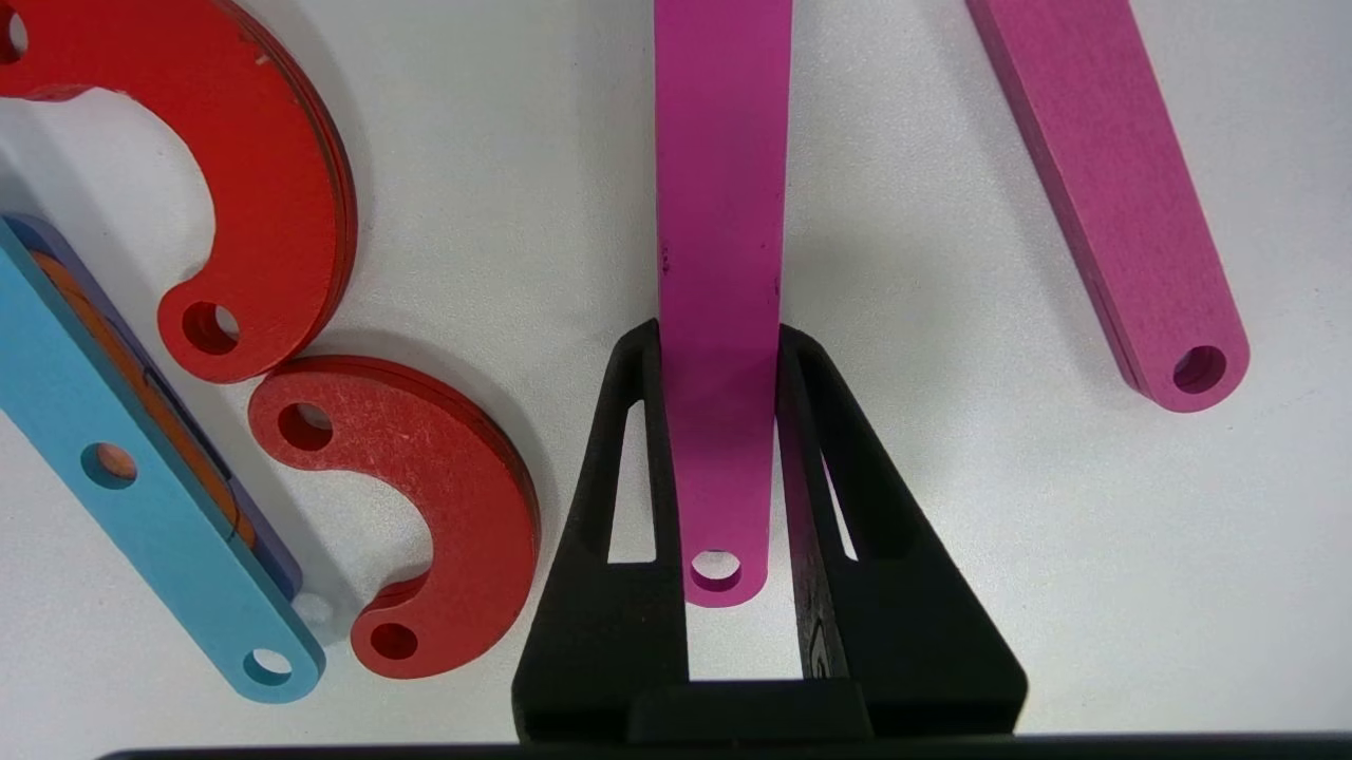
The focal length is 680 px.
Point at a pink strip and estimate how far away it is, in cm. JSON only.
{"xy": [725, 38], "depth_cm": 9.2}
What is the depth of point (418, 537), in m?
0.141
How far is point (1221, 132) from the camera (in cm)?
11.2
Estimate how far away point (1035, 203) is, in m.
0.116
